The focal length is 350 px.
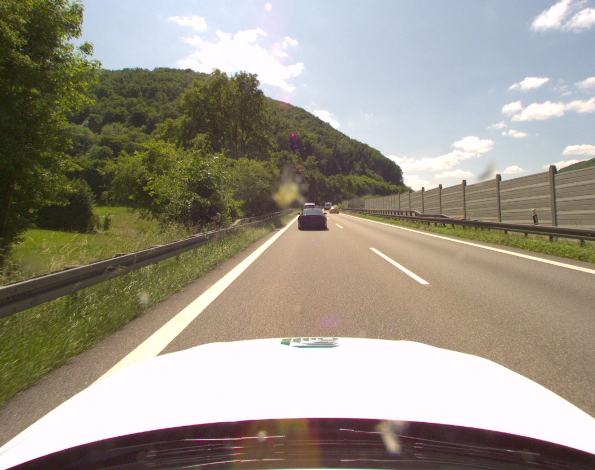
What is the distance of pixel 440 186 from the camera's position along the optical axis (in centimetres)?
2537

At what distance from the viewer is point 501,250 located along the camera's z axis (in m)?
11.4

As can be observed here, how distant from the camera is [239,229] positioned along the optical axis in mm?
13138

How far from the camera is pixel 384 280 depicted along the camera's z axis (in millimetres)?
7164

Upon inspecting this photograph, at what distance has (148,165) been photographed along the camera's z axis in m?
19.4

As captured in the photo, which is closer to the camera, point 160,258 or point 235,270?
point 160,258

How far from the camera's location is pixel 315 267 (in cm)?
876

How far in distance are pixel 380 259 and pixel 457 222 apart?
10.2m

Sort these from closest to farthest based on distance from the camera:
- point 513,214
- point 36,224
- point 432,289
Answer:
point 432,289 → point 36,224 → point 513,214

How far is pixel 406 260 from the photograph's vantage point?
9.77 m

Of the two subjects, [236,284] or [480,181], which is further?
[480,181]

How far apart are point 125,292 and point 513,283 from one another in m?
6.83

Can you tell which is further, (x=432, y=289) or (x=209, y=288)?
(x=209, y=288)

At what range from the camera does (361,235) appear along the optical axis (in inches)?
714

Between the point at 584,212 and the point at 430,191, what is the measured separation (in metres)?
15.8

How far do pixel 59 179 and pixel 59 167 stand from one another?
1.51m

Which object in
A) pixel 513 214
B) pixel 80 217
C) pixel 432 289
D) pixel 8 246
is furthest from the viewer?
pixel 80 217

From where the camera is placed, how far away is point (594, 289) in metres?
6.13

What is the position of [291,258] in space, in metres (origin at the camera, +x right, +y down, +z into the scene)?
(-0.17, 0.65, 10.45)

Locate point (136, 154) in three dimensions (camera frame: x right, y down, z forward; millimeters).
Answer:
(-9209, -4540, 20074)

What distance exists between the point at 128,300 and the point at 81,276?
68cm

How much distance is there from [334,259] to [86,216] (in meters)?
54.4

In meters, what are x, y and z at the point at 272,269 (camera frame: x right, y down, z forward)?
(-0.60, 0.81, 8.70)
